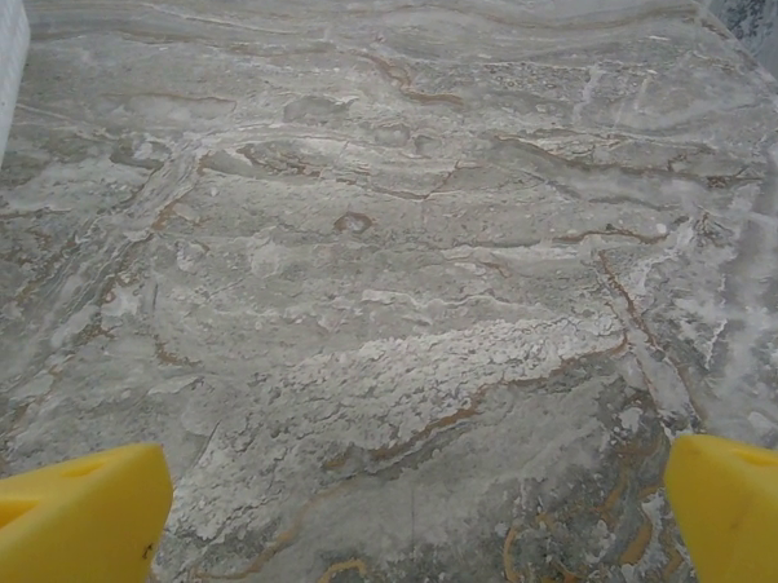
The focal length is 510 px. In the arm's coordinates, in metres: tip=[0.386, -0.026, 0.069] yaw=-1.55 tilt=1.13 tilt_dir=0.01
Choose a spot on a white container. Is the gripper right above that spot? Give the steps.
White container: at (18, 47)
Spot straight below the gripper: (413, 531)
Offset right in the image ~ -0.191 m
Offset up in the image ~ 0.212 m
Image right, in the arm's axes = (cos(yaw), sin(yaw)) = (cos(-1.55), sin(-1.55)) = (0.021, -1.000)
Image up, in the arm's axes = (-sin(yaw), cos(yaw)) = (1.000, 0.021)
Move = offset right * image right + offset up * image up = -0.191 * (0.021, -1.000) + 0.212 * (1.000, 0.021) = (0.208, 0.195) m
New position = tip + move = (0.386, -0.026) + (0.208, 0.195) = (0.594, 0.169) m
Length of the move = sqrt(0.208**2 + 0.195**2) = 0.285 m
Lined up (within 0.02 m)? 0.285 >= 0.02, so no
